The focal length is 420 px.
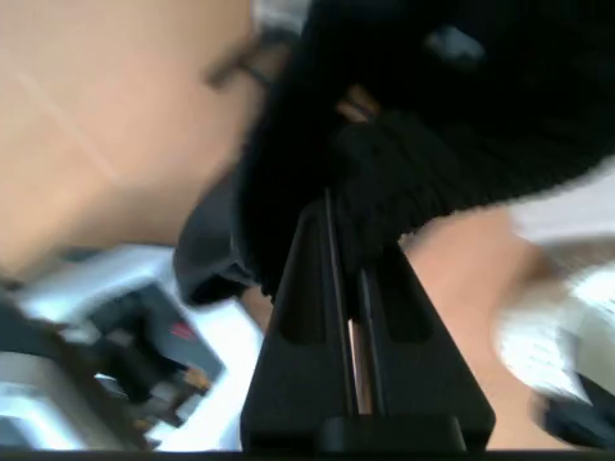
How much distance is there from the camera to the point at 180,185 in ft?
3.967

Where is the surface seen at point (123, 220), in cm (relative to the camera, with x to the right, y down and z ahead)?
(-52.0, -2.7, 117.6)

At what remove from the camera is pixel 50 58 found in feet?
3.943

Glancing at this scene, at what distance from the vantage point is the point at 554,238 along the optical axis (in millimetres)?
1242

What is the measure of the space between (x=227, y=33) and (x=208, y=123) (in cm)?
29.6

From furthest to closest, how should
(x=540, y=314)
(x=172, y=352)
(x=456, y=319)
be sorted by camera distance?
(x=456, y=319), (x=540, y=314), (x=172, y=352)

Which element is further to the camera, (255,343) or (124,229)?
(124,229)

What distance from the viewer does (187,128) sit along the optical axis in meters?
1.232

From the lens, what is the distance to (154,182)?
1201 mm

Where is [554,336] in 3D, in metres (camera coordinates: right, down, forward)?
(0.586, 0.251, 0.985)

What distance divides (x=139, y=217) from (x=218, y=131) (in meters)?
0.340

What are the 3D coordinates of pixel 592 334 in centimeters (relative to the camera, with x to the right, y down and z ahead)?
(87.3, 32.0, 126.7)

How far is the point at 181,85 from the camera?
1245 millimetres

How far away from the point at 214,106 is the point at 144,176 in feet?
0.958

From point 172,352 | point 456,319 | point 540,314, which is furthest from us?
point 456,319

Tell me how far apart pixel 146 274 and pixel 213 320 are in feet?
0.582

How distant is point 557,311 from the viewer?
0.992 meters

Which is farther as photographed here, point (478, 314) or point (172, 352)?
point (478, 314)

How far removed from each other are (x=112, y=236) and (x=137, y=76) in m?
0.481

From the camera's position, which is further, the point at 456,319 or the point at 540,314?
the point at 456,319

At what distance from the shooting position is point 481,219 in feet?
4.284

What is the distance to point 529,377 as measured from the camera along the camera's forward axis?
45.21 inches

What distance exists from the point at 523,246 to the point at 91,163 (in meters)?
1.331
